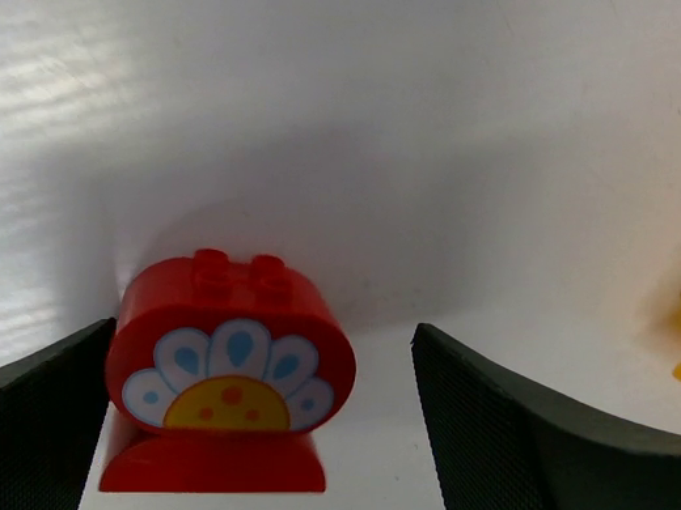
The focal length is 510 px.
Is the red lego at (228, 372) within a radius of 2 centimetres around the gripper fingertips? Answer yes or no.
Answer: no
